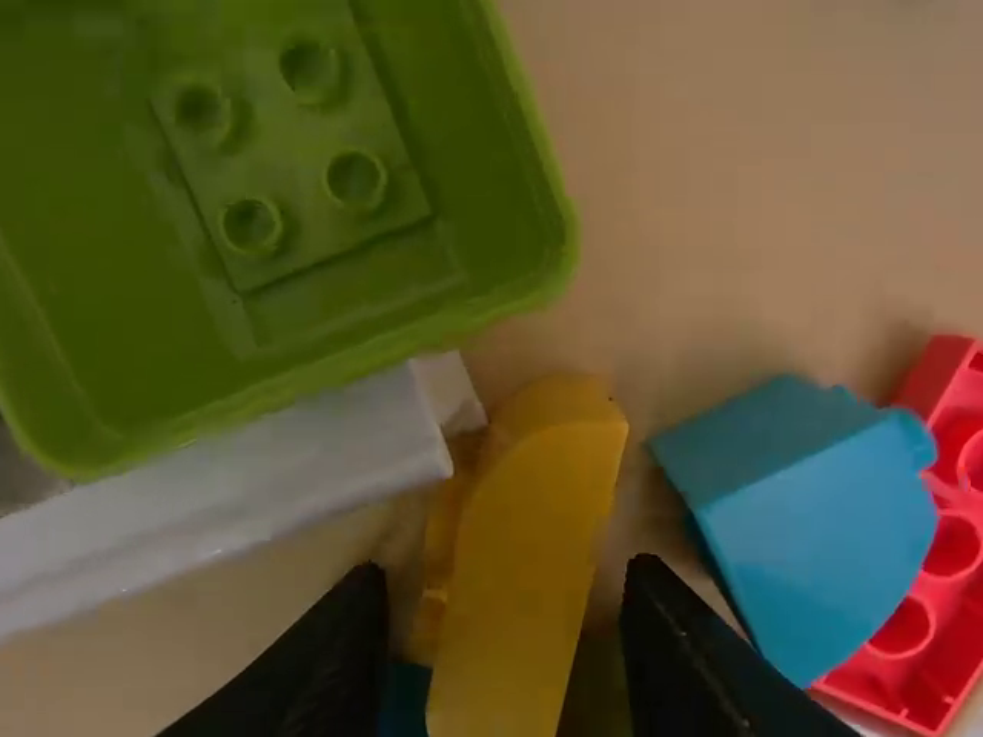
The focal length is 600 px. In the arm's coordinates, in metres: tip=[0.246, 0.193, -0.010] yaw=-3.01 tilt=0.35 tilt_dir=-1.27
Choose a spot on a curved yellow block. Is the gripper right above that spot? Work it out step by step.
Curved yellow block: at (530, 538)
Going straight down, the gripper lands at: (507, 591)
Offset right in the image ≈ 0.004 m
Offset up in the image ≈ 0.013 m
Image right, in the arm's axes = (cos(yaw), sin(yaw)) = (cos(-3.01), sin(-3.01)) = (-0.991, -0.131)
Image up, in the arm's axes = (-sin(yaw), cos(yaw)) = (0.131, -0.991)
Move = offset right × image right + offset up × image up = 0.004 × (-0.991, -0.131) + 0.013 × (0.131, -0.991) = (-0.002, -0.013) m
New position = tip + move = (0.246, 0.193) + (-0.002, -0.013) = (0.244, 0.180) m
Length of the move = √((-0.002)² + (-0.013)²) = 0.013 m
Lined up (within 0.02 m)? 0.013 < 0.02, so yes
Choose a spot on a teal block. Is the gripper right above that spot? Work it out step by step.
Teal block: at (807, 515)
Going straight down, the gripper lands at: (507, 591)
Offset right in the image ≈ 0.041 m
Offset up in the image ≈ 0.017 m
Image right, in the arm's axes = (cos(yaw), sin(yaw)) = (cos(-3.01), sin(-3.01)) = (-0.991, -0.131)
Image up, in the arm's axes = (-sin(yaw), cos(yaw)) = (0.131, -0.991)
Move = offset right × image right + offset up × image up = 0.041 × (-0.991, -0.131) + 0.017 × (0.131, -0.991) = (-0.038, -0.022) m
New position = tip + move = (0.246, 0.193) + (-0.038, -0.022) = (0.208, 0.171) m
Length of the move = √((-0.038)² + (-0.022)²) = 0.044 m
Lined up (within 0.02 m)? 0.044 ≥ 0.02, so no
